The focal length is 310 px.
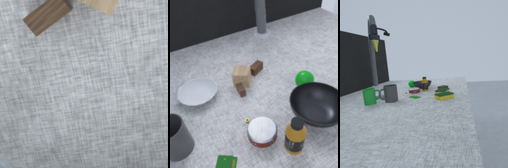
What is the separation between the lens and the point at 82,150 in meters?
0.538

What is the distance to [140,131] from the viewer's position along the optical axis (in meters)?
0.520

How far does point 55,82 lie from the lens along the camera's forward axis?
1.615 feet

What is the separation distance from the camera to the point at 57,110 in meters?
0.510

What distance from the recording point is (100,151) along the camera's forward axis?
53.8cm

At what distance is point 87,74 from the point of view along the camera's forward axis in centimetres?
48.5

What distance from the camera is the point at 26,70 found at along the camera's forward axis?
48.6cm

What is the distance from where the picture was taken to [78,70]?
0.483 metres

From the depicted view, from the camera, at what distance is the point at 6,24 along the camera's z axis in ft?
1.511
